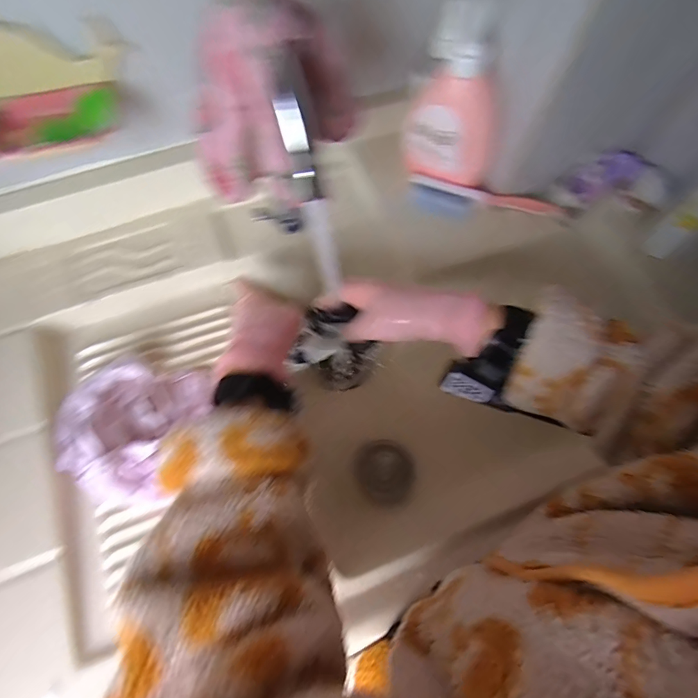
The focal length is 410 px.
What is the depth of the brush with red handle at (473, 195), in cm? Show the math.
Endpoints: (409, 182), (565, 214)
Physical span ~ 20.2 cm
Span in pixels = sqrt((565 - 409)**2 + (214 - 182)**2) = 159 px
Depth = focal length * physical span / span in pixels = 410 * 20.2 / 159 = 52.1 cm
